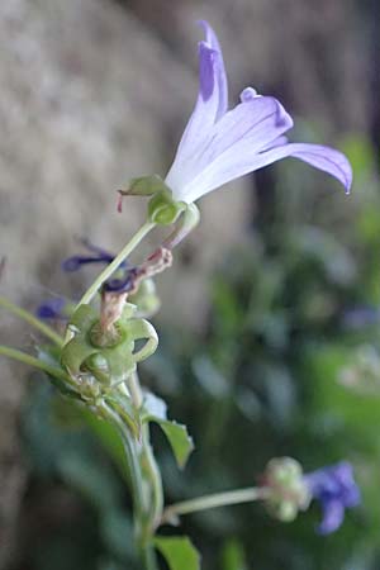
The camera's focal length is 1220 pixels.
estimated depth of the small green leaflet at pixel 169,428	155 mm
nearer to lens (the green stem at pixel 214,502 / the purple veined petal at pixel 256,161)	the purple veined petal
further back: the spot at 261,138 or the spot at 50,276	the spot at 50,276
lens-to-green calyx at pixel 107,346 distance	138 mm
